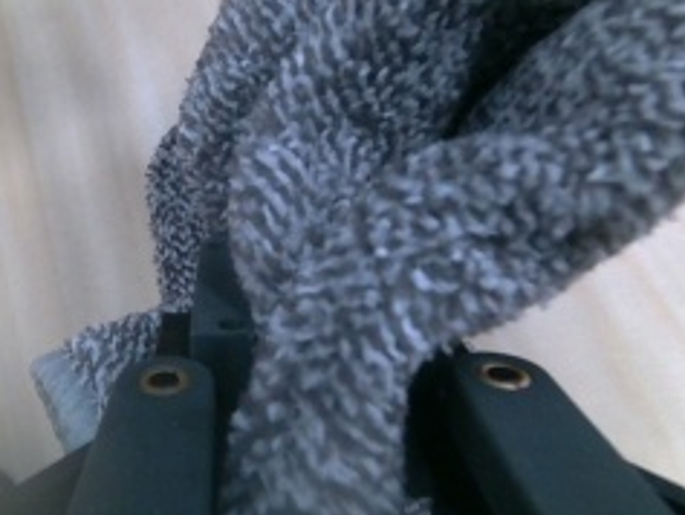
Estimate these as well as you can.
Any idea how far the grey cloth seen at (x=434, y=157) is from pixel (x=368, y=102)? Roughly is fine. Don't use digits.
Fifteen millimetres.
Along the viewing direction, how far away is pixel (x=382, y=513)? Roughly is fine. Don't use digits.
Sixty-nine millimetres.
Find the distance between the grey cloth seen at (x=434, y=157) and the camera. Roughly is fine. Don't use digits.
Seventy-six millimetres.
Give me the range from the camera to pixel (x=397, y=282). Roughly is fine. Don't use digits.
Seventy-three millimetres.
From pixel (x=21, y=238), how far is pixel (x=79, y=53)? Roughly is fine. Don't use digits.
Eighty-two millimetres.
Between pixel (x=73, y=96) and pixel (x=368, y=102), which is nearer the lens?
Pixel (x=368, y=102).
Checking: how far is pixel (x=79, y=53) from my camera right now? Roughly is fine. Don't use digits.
Two hundred eighteen millimetres.
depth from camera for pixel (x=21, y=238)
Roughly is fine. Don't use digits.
One hundred seventy-six millimetres.
